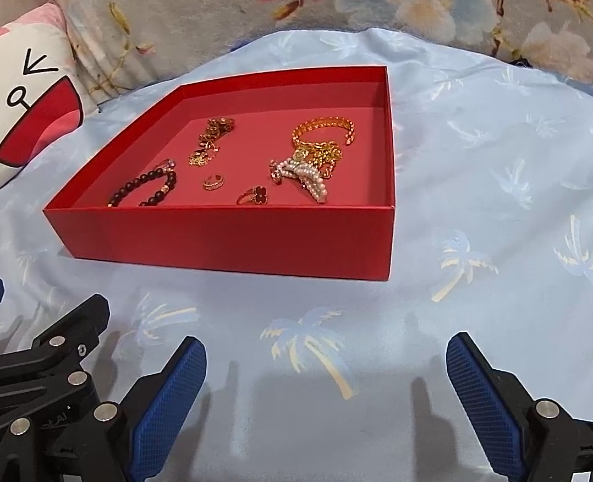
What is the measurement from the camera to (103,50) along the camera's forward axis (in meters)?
0.488

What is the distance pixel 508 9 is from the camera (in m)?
0.309

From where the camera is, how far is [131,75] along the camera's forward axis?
52.0 centimetres

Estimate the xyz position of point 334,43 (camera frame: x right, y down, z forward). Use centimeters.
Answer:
(4.6, -26.8, 40.5)

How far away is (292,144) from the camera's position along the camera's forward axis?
0.299m

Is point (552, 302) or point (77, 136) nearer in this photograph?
point (552, 302)

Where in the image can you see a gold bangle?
(323, 128)

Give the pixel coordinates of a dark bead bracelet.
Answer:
[144, 191]

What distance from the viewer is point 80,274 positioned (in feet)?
0.703

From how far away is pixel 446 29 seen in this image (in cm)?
36.7

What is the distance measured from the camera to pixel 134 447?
61 mm

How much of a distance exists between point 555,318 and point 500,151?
6.67 inches

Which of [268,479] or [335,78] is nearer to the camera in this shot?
[268,479]

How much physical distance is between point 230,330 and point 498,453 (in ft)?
0.436

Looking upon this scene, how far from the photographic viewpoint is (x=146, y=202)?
259mm

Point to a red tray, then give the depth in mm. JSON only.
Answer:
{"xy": [226, 238], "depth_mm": 176}

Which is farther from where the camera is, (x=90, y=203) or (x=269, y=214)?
(x=90, y=203)

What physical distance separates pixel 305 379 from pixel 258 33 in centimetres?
48.6

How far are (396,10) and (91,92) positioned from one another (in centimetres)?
58.5

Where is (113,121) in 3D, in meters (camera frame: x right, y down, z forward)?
(-0.270, -0.173, 0.425)
